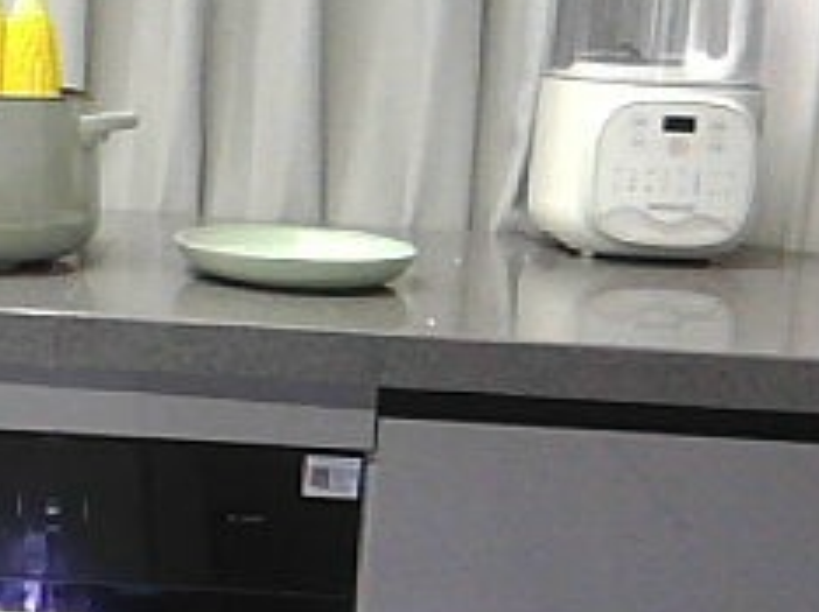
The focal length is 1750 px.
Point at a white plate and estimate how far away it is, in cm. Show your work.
Position in the image: (337, 253)
Edge pixels: (187, 257), (414, 257)
Apparent size = 414 - 187 = 227 px
Physical size ≈ 17.7 cm
Depth = focal length · physical size / apparent size = 1750 · 17.7 / 227 = 136.5 cm
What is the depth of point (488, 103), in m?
1.815
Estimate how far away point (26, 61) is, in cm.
142.5
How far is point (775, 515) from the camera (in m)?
1.244
